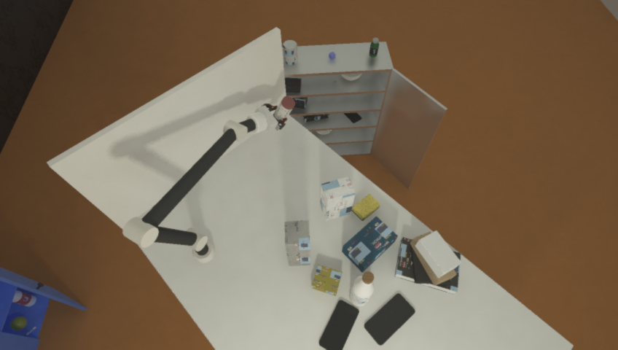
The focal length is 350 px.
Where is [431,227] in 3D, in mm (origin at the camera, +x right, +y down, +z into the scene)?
(782, 338, 2249)

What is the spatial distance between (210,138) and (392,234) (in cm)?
73.1

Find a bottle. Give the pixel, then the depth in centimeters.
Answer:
[362,289], 97.3 centimeters

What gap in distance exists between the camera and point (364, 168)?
2488mm

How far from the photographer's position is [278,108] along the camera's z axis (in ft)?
4.075

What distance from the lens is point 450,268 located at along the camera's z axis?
1016mm

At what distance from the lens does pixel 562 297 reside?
202.0 cm

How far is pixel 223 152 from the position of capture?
3.478 ft

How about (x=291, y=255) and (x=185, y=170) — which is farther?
(x=185, y=170)

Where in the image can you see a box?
(337,198)

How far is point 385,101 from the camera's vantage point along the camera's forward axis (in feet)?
6.805

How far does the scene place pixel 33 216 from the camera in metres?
2.310

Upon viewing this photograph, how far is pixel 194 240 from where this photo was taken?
3.459 feet

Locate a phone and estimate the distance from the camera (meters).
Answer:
(389, 319), 1.082 meters

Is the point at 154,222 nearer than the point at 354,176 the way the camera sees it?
Yes

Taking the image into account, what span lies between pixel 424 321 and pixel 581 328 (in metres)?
1.477

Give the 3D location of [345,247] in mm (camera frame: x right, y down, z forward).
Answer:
(118, 237, 1149)

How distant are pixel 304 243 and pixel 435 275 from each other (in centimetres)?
41.3

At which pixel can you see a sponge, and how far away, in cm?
(366, 207), 126.1 cm

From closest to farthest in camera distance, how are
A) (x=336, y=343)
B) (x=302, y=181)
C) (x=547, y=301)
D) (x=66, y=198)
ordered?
1. (x=336, y=343)
2. (x=302, y=181)
3. (x=547, y=301)
4. (x=66, y=198)

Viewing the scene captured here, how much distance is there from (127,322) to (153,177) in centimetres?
121.4
